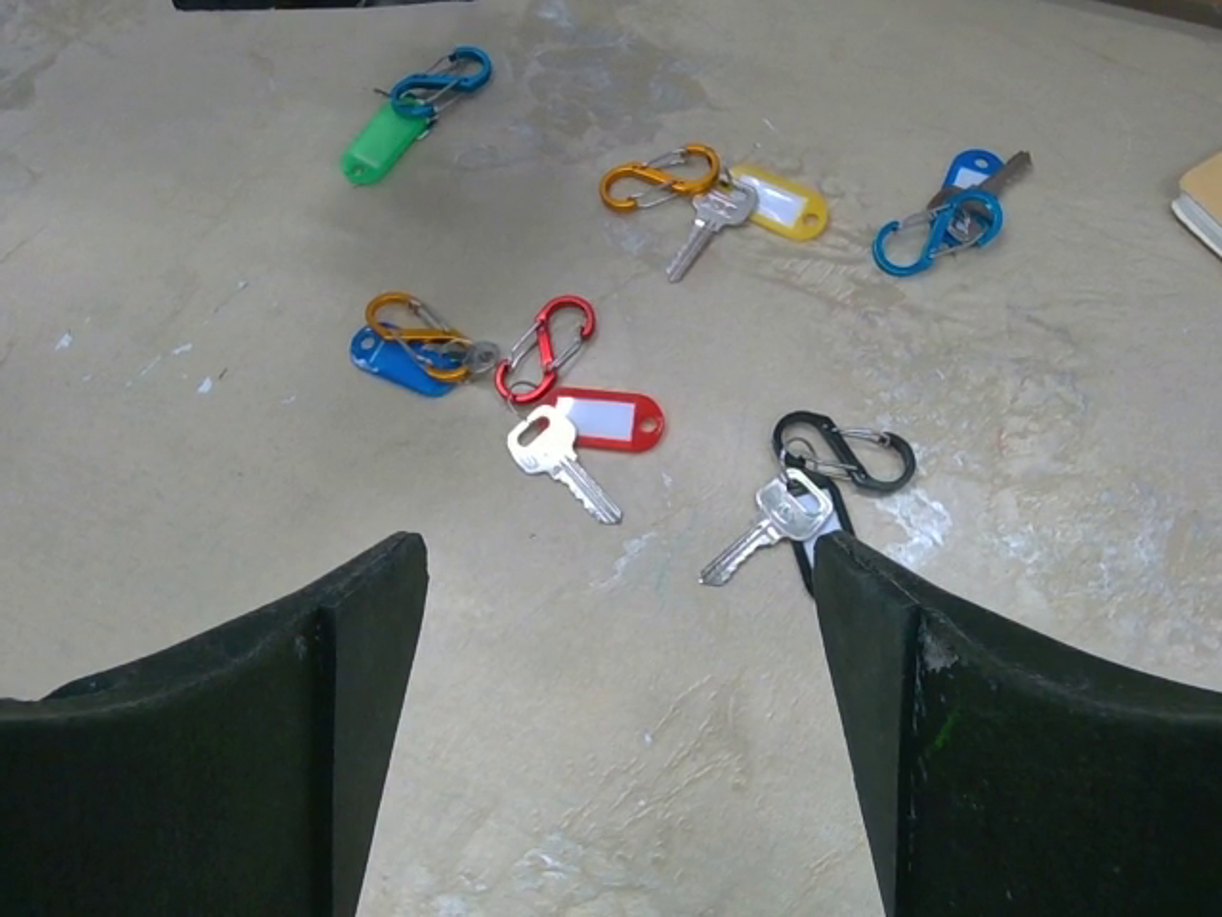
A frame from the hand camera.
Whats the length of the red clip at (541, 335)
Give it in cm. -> Around 5.2 cm long.
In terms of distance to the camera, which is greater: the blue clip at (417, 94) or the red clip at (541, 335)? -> It's the blue clip.
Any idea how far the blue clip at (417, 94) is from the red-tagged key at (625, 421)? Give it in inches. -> The distance is about 7.5 in.
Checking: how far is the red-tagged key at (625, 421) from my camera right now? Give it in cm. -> 28.2 cm or so.
